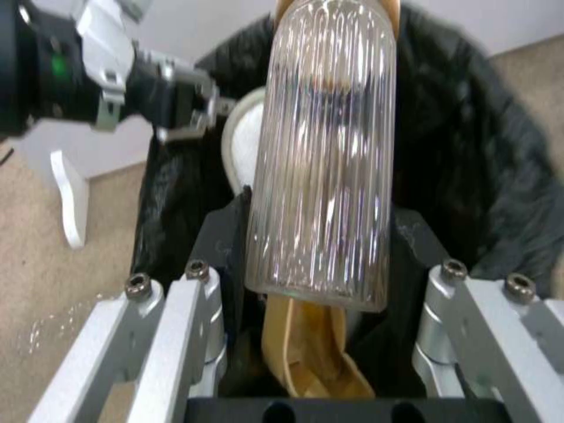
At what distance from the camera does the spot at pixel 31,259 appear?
24.3 inches
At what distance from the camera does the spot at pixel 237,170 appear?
9.4 inches
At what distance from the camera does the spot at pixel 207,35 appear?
21.6 inches
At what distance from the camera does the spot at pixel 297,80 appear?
4.7 inches
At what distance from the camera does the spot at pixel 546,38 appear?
34.2 inches
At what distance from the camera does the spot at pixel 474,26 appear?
29.4 inches
